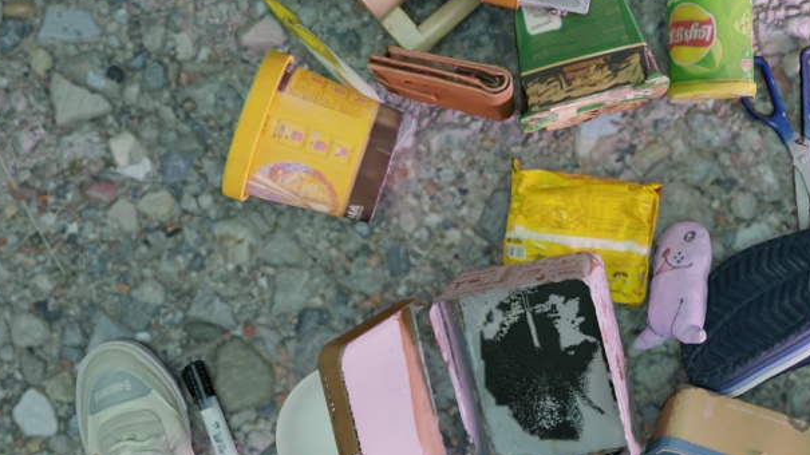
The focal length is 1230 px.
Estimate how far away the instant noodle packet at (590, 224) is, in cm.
99.6
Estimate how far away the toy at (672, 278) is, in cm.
98.7
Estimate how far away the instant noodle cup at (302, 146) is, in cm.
95.5
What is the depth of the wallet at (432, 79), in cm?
93.4
